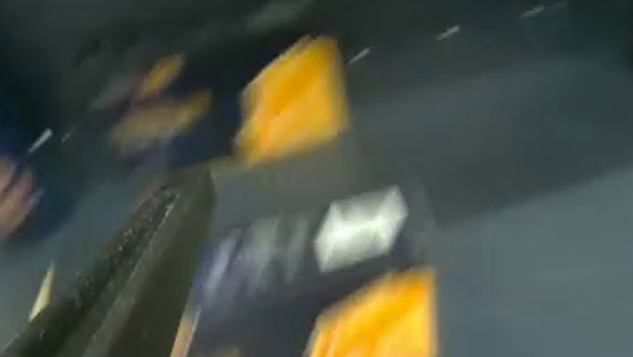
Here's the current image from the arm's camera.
Question: With pixel x=409, y=285 as zero, what's the depth of pixel x=280, y=151, in meters? Format: JSON
Answer: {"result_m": 0.215}

